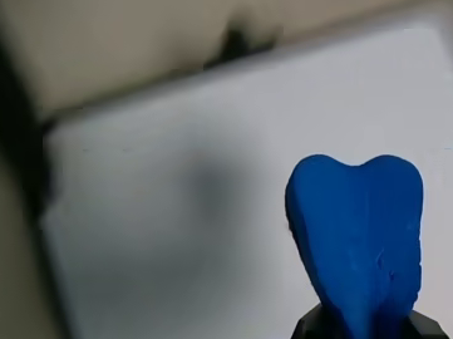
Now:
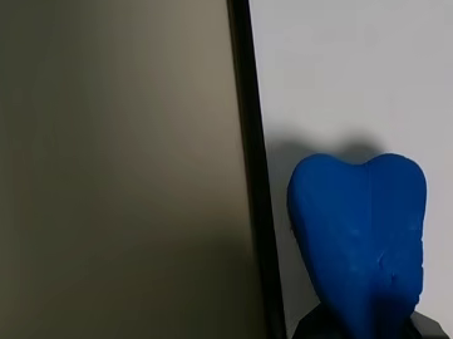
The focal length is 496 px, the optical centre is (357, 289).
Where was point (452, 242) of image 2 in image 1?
out of view
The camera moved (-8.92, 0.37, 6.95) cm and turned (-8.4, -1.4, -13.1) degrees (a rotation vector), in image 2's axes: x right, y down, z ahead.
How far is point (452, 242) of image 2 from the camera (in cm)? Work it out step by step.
Match in image 1: out of view, so can't triangulate
Estimated depth ~ 15.2 cm
